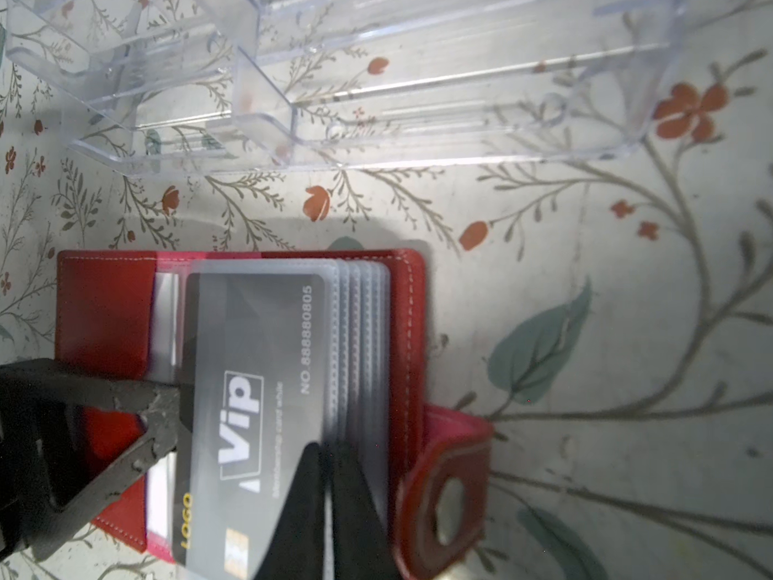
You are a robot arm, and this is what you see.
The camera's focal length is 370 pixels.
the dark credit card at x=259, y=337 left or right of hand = left
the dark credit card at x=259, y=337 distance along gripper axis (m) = 0.017
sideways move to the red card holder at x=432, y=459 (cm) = right by 2.2
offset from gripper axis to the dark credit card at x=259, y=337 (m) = left by 0.021; up by 0.025
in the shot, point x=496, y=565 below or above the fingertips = below
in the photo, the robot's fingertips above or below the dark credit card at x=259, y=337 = below
